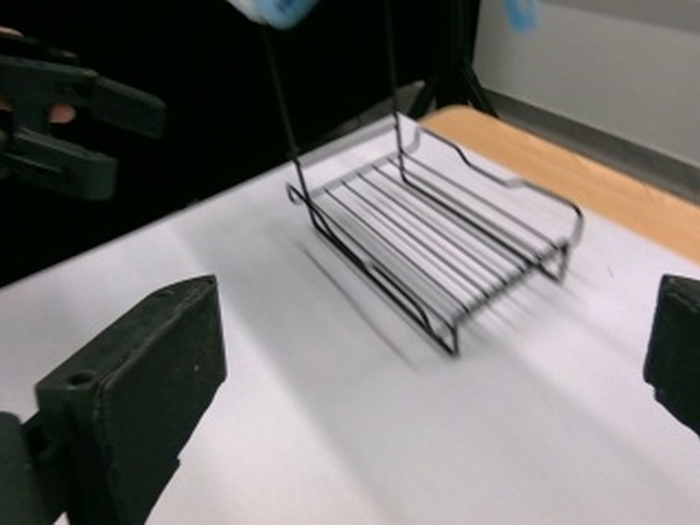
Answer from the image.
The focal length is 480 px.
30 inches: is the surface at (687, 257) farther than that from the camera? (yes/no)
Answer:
no
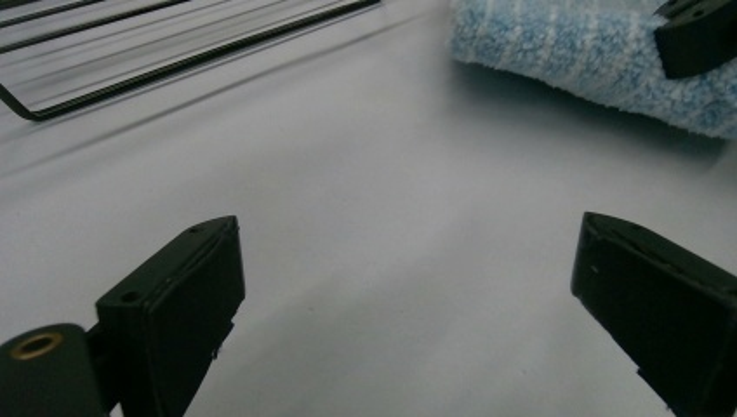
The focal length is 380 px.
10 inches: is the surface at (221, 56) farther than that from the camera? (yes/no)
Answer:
no
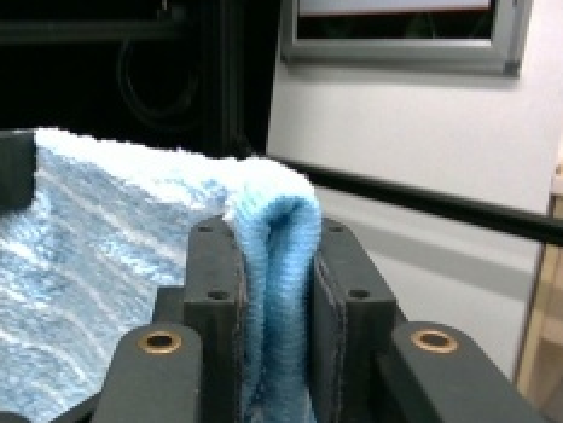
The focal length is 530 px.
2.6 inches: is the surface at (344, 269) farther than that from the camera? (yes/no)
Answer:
yes
